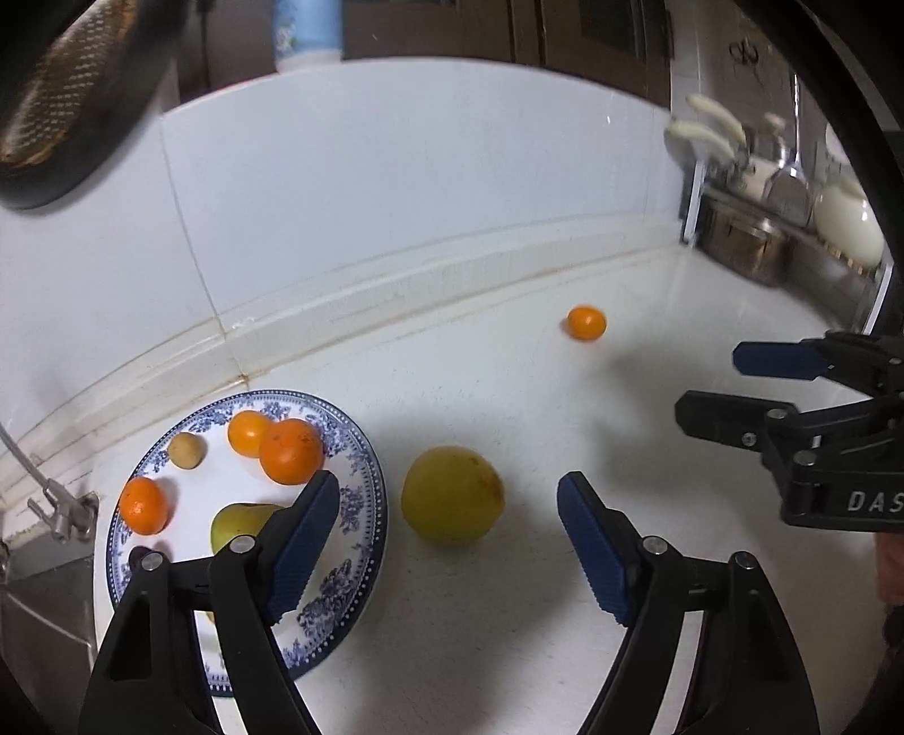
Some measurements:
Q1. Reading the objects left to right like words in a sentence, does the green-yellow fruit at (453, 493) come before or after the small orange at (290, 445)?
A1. after

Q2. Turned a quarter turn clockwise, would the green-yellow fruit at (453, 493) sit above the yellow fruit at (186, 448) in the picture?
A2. no

